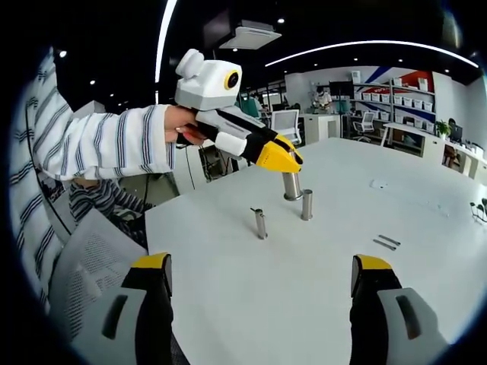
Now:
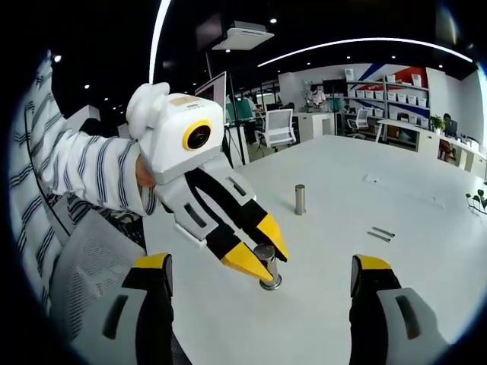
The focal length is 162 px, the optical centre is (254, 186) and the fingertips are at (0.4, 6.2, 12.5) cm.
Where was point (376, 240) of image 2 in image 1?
[381, 248]
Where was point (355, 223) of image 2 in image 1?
[361, 229]
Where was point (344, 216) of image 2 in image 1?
[350, 222]
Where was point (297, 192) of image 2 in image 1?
[304, 196]
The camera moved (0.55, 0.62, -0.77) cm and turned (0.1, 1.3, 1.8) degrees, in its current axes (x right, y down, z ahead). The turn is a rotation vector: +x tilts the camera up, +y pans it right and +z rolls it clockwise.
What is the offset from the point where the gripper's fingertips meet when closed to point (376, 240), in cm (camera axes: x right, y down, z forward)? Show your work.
Same point in image 1: (381, 248)
Lens distortion: too large to triangulate
Depth ~ 21.9 cm
Right of the camera ~ 22.0 cm
Down from the camera ~ 9.9 cm
Offset = (right, down, depth) - fingertips = (22.0, 9.9, 21.9) - (0.4, 6.2, 12.5) = (21.6, 3.7, 9.4) cm
Is that point where the fingertips would close? no
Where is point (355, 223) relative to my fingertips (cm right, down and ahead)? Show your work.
Same point in image 1: (361, 229)
Lens distortion: too large to triangulate
Depth ~ 27.2 cm
Right of the camera ~ 20.3 cm
Down from the camera ~ 7.4 cm
Offset = (right, down, depth) - fingertips = (20.3, 7.4, 27.2) - (0.4, 6.2, 12.5) = (19.9, 1.2, 14.7) cm
Is that point where the fingertips would close? no
